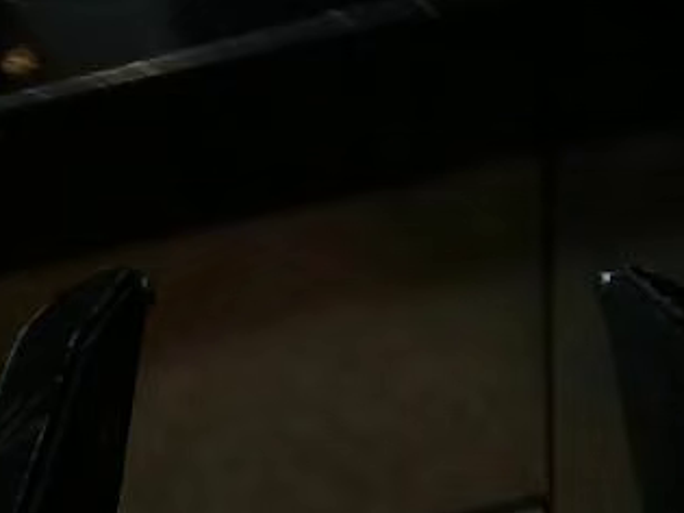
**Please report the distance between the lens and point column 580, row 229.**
Roughly 0.241 m.

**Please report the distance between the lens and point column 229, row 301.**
Roughly 0.239 m.

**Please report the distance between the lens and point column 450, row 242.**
Roughly 0.239 m.

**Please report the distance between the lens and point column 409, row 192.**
Roughly 0.226 m.

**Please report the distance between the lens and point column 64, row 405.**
Roughly 0.078 m.

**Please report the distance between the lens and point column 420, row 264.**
Roughly 0.243 m.

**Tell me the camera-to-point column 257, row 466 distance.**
About 0.285 m.

